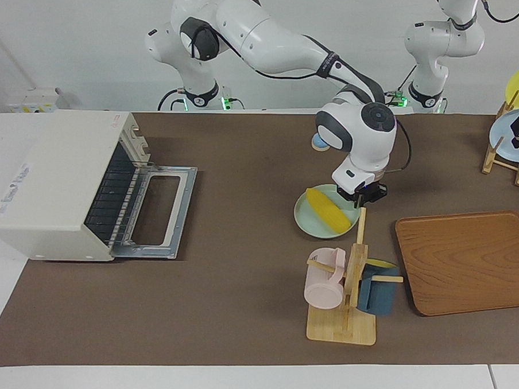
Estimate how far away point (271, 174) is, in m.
1.090
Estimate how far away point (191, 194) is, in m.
1.007
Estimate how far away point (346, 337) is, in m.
0.811
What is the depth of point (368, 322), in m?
0.831
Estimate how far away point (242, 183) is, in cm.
107.2
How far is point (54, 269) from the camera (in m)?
0.900
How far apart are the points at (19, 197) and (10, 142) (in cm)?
51.5
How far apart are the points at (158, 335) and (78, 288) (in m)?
0.250
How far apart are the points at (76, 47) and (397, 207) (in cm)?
166.6
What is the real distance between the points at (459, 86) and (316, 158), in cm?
122.9
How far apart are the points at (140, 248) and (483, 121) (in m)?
1.150
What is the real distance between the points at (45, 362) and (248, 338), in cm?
44.5
